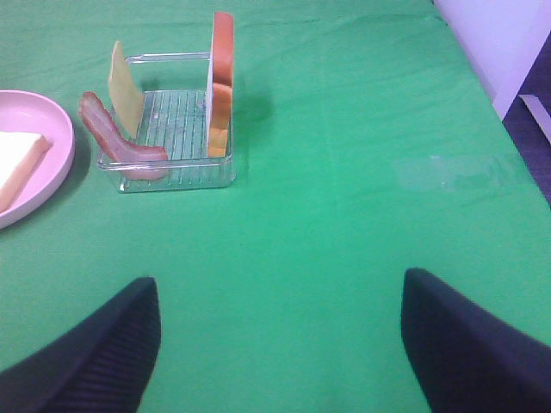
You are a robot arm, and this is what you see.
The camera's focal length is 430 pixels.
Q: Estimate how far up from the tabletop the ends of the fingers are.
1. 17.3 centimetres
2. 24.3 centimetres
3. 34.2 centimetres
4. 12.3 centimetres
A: 2. 24.3 centimetres
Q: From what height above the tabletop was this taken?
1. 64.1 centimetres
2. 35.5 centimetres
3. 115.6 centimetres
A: 2. 35.5 centimetres
